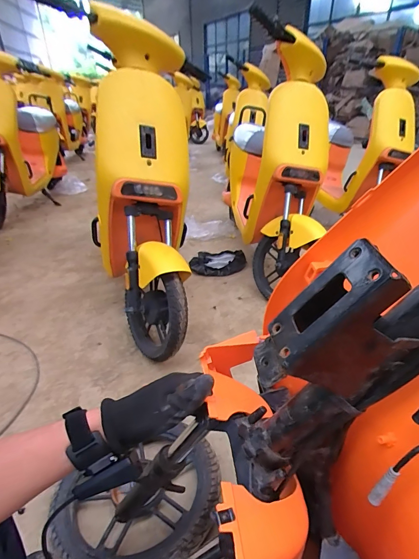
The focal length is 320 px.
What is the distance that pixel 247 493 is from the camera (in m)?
0.281

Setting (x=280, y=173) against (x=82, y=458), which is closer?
(x=82, y=458)

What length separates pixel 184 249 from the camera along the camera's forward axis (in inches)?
84.04

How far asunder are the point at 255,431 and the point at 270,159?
4.271 ft

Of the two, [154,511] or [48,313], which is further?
[48,313]

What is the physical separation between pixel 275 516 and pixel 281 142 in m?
1.364

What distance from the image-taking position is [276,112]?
4.503 feet

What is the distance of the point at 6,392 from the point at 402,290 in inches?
50.91

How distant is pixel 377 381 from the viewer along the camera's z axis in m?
0.240

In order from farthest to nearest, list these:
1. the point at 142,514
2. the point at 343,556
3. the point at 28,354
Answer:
the point at 28,354, the point at 142,514, the point at 343,556

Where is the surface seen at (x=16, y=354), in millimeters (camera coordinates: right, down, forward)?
(-715, 296, 1281)

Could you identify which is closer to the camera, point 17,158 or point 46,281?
point 46,281

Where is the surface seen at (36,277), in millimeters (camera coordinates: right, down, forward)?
(-929, 7, 1905)

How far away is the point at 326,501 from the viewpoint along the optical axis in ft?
1.021

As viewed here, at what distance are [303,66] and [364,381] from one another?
4.815 feet

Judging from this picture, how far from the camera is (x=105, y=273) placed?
1839mm

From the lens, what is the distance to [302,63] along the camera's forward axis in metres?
1.340

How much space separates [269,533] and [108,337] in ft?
3.896

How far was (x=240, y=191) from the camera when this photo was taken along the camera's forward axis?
6.645 ft

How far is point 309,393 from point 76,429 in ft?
0.813

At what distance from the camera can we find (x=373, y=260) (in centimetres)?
18.9

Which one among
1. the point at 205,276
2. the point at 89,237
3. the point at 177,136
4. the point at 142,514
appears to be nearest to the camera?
the point at 142,514

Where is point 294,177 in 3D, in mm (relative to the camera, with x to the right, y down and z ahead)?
(377, -423, 1395)
